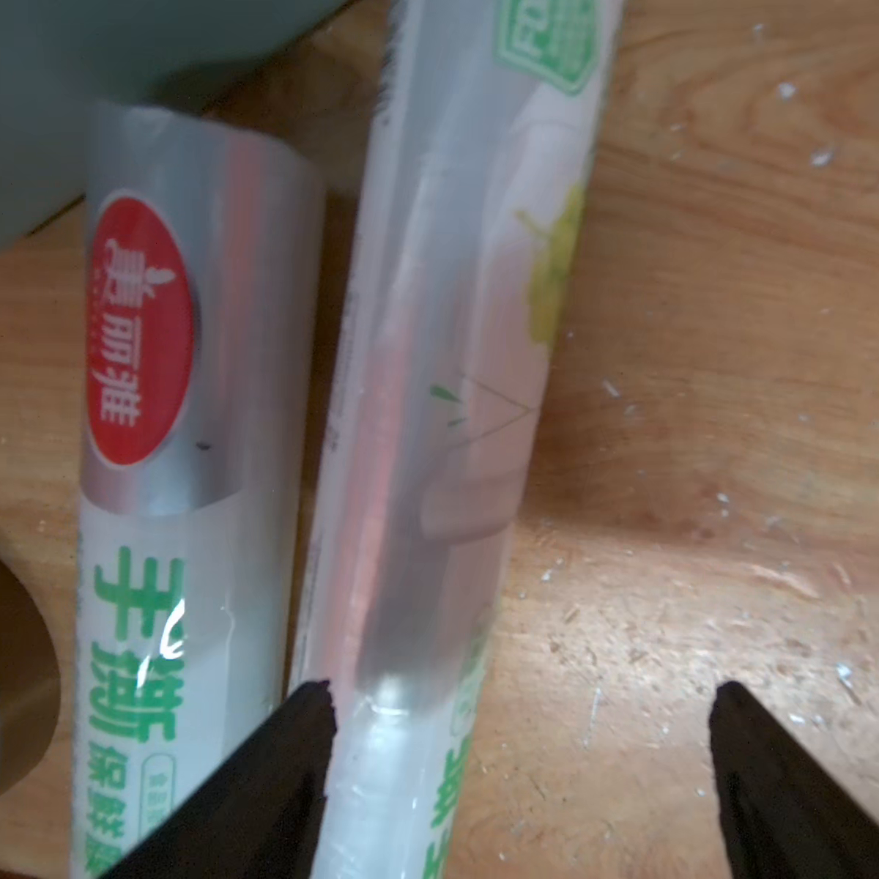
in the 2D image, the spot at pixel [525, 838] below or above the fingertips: Below.
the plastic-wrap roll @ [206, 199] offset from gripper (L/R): 6.3 cm to the left.
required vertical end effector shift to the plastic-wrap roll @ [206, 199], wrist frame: 8.1 cm up.
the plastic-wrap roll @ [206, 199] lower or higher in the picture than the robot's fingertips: Higher.
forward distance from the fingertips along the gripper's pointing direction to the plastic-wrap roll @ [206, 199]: 4.7 cm.
